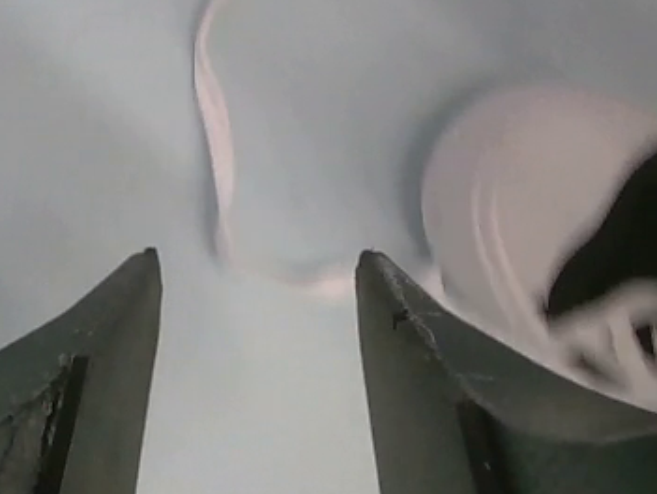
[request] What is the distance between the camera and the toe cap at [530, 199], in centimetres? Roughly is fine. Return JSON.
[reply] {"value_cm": 23}
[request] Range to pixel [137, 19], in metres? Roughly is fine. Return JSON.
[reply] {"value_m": 0.23}
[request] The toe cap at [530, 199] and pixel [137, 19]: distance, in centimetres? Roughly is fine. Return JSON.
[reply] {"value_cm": 14}
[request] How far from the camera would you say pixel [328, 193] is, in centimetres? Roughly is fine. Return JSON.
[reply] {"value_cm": 25}
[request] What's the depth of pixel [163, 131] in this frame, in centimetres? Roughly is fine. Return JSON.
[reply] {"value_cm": 23}
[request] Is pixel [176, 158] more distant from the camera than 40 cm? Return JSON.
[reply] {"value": false}
